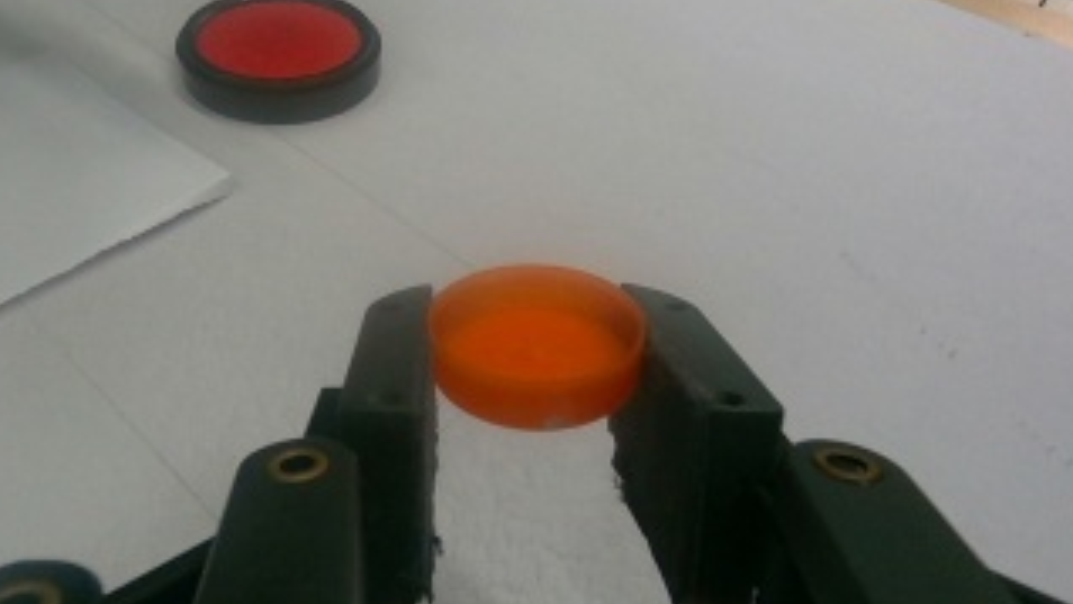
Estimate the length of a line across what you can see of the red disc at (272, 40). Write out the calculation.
True size ≈ 5.5 cm
Edge pixels: (197, 40), (362, 40)
Size in pixels = 362 - 197 = 165 px
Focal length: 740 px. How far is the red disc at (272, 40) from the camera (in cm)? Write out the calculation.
Depth = focal length × true size / size in pixels = 740 × 5.5 / 165 = 24.7 cm
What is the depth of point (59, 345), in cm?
17.4
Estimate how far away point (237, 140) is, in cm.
23.1
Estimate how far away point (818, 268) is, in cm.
21.4
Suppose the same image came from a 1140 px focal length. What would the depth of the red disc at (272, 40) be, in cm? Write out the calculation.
Depth = focal length × true size / size in pixels = 1140 × 5.5 / 165 = 38.0 cm
